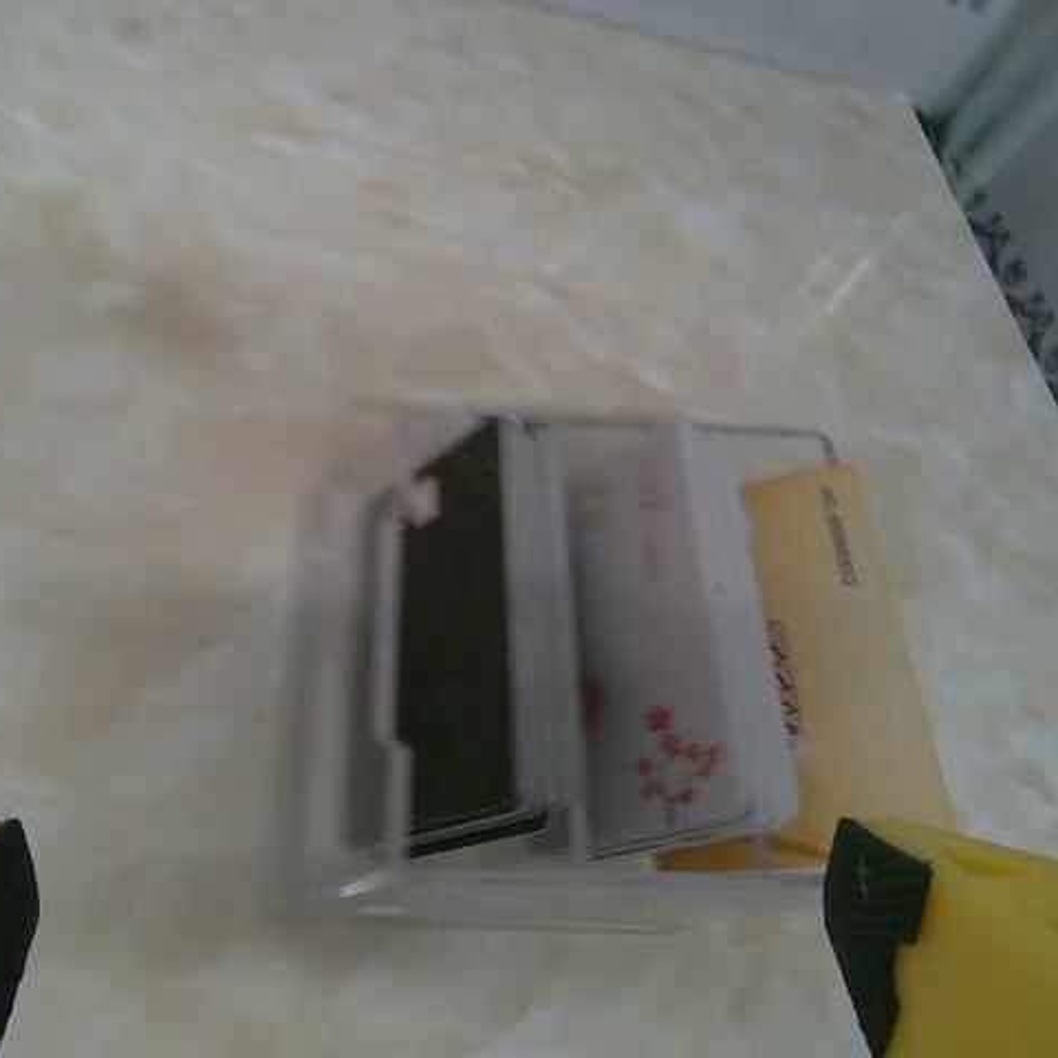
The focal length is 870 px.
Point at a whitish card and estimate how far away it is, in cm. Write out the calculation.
Position in the image: (660, 682)
Edge pixels: (649, 421), (696, 846)
Size in pixels = √((696 - 649)² + (846 - 421)²) = 428 px
Real size ≈ 9.1 cm
Distance from the camera = focal length × real size / size in pixels = 870 × 9.1 / 428 = 18.5 cm
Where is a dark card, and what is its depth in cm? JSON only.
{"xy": [457, 640], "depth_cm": 17.7}
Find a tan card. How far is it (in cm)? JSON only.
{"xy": [847, 662], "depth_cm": 18.0}
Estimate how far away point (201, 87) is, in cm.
30.9
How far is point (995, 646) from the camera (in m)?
0.274
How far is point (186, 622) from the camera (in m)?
0.211
